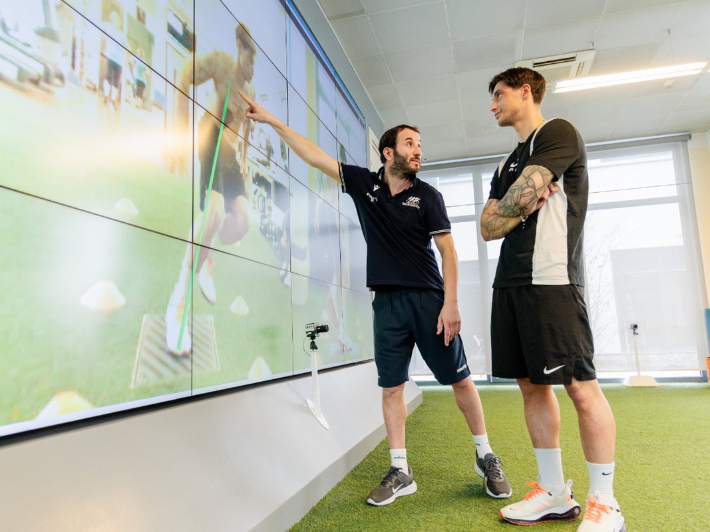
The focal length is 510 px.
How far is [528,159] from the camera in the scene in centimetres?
156

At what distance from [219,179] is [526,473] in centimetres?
169

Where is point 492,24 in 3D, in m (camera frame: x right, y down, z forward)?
(1.09, -1.92, 4.05)

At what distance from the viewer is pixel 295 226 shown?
2712 millimetres

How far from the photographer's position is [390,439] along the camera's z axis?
6.33 ft

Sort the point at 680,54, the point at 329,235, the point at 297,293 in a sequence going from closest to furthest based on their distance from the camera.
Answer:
the point at 297,293 → the point at 329,235 → the point at 680,54

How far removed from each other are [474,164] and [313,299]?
16.1ft

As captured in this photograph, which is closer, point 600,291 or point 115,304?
point 115,304

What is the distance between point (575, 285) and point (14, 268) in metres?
1.41

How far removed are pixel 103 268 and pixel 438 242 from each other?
3.92 ft

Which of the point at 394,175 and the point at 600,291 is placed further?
the point at 600,291

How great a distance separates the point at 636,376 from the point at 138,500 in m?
6.12

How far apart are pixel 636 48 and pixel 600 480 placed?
14.3 feet

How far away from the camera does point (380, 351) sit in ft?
6.48

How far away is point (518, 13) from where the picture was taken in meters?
3.91

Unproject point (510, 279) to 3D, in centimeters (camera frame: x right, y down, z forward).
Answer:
(48, 4, 156)

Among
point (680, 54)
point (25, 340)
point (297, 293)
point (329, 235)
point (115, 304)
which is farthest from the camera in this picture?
point (680, 54)

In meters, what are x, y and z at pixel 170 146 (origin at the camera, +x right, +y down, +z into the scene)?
(-0.59, -0.38, 1.62)

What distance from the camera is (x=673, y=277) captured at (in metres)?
6.34

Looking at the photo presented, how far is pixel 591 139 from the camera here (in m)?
6.63

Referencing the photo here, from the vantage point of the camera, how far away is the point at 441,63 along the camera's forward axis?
15.2 ft

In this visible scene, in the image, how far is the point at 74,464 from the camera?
1048 millimetres
